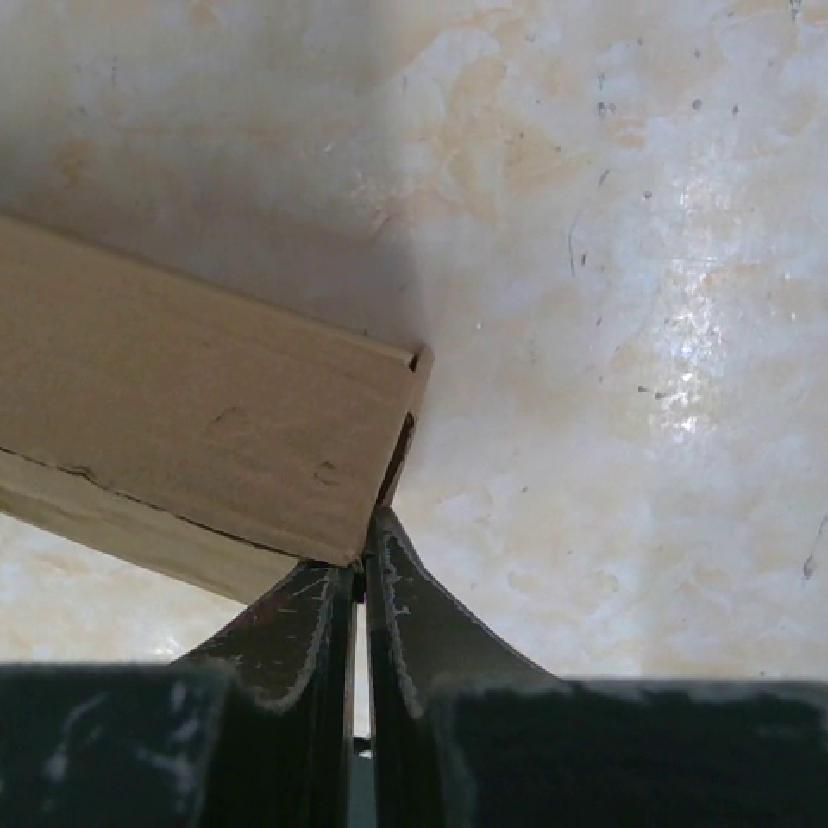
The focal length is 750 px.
[request] How far to the side of the end effector does the cardboard located at (171, 421) lie? Round it. Reply in plain English.
[reply] Lining my fingers up with the cardboard located at (171, 421) takes a sideways move of 3 centimeters left.
[request] Could you estimate how far the cardboard located at (171, 421) is from the camera? Round it. Reply in plain English.
[reply] The distance between the camera and the cardboard located at (171, 421) comes out to 13 centimeters.
